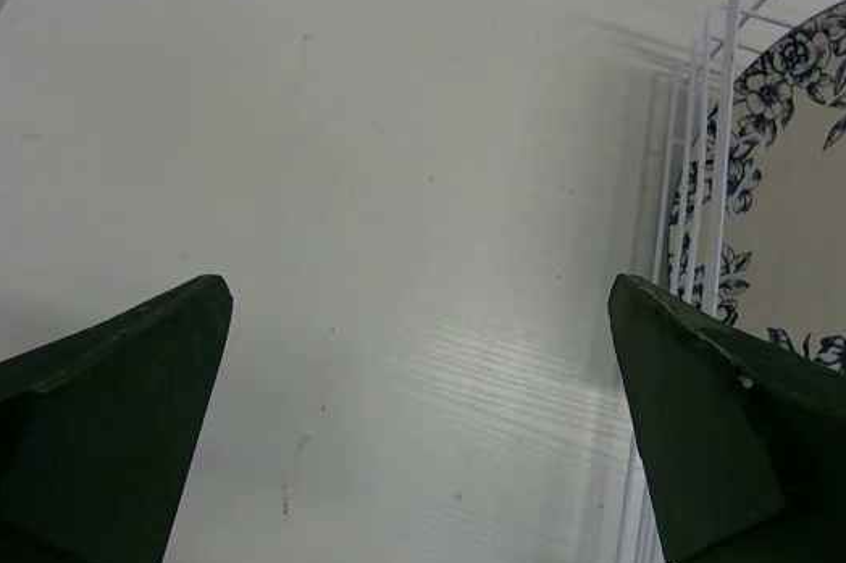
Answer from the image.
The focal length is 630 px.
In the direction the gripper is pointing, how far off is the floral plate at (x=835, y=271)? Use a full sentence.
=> In the pointing direction, the distance still to close between the jaws and the floral plate is 3.4 inches.
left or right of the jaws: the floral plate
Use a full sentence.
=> Aligning the TCP with the floral plate requires a shift to the right.
